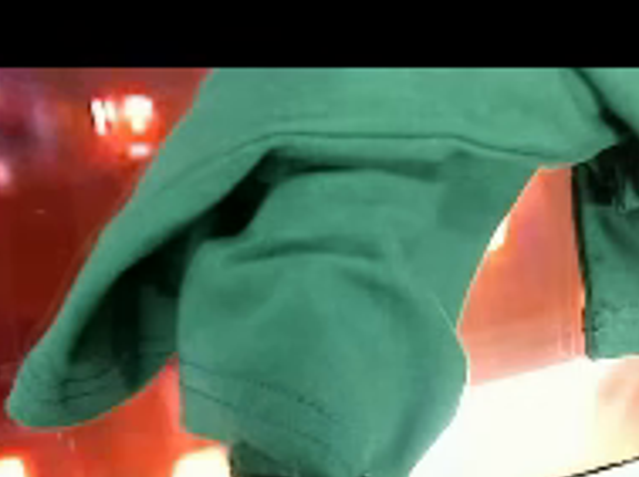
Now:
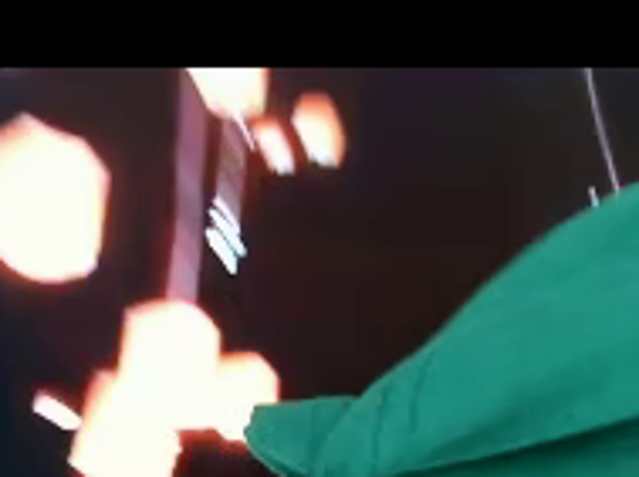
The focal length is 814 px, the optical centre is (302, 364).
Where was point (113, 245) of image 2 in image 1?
out of view
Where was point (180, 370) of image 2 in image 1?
out of view
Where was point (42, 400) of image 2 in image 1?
out of view
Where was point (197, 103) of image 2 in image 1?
out of view
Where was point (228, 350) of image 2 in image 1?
out of view
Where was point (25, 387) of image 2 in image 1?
out of view
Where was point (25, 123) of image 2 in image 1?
out of view
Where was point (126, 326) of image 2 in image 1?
out of view
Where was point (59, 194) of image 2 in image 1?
out of view
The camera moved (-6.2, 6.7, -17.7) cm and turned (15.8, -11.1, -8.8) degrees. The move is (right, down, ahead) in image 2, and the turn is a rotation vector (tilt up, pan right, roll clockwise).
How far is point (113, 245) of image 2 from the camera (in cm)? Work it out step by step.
In image 1: out of view, so can't triangulate
Estimated depth ≈ 42.9 cm
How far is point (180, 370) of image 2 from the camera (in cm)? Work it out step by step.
In image 1: out of view, so can't triangulate
Estimated depth ≈ 42.7 cm
